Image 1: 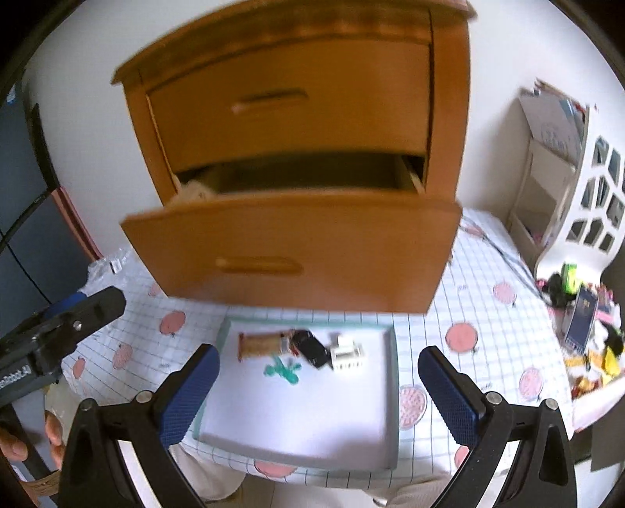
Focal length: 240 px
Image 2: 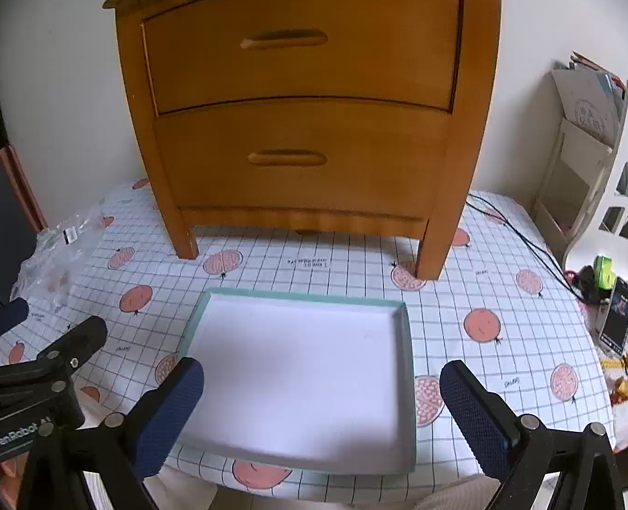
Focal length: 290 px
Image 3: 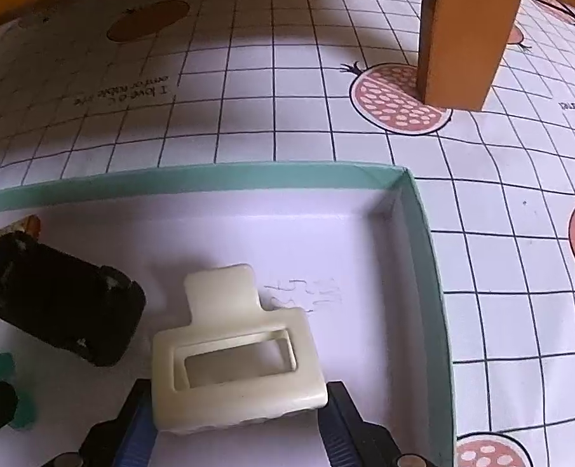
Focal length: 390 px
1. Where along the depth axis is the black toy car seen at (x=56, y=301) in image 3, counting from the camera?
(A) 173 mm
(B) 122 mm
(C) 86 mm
(B) 122 mm
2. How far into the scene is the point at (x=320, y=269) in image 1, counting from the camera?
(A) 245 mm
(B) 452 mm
(A) 245 mm
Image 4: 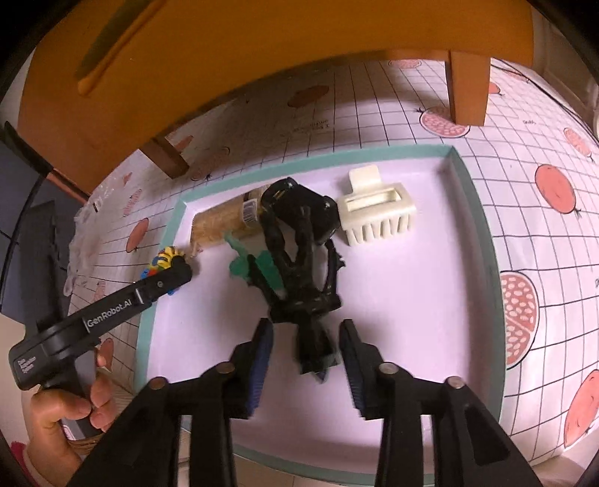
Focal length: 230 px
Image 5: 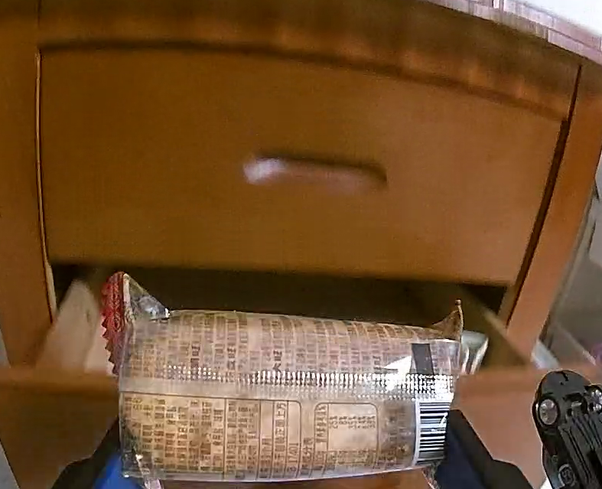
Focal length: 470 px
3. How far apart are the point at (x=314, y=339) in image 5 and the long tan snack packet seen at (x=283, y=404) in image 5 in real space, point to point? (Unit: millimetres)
17 mm
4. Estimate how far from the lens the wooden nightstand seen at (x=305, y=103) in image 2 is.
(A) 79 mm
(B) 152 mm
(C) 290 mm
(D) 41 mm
(C) 290 mm
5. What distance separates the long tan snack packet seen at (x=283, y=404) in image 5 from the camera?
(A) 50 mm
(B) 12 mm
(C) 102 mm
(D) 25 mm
(C) 102 mm
